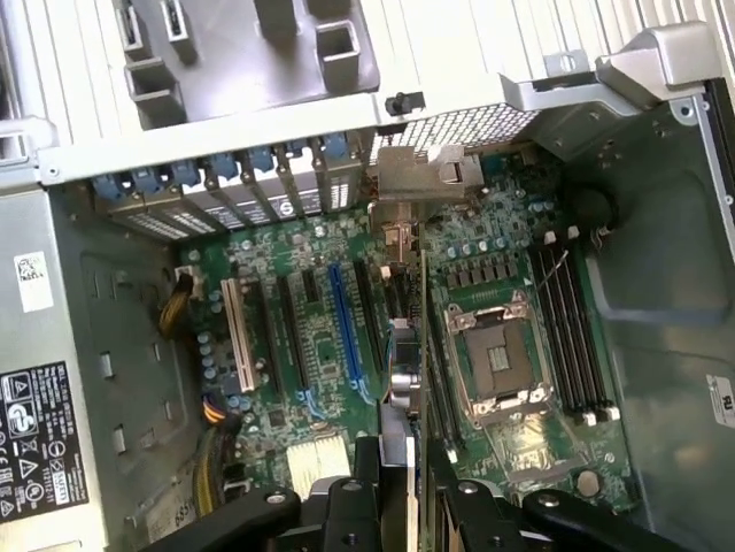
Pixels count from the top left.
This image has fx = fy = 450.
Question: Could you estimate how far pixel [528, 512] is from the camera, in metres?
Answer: About 0.092 m

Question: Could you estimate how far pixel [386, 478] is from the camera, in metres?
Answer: About 0.114 m

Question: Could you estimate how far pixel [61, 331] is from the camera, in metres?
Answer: About 0.202 m

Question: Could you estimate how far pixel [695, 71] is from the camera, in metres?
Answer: About 0.230 m

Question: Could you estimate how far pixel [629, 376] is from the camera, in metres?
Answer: About 0.348 m

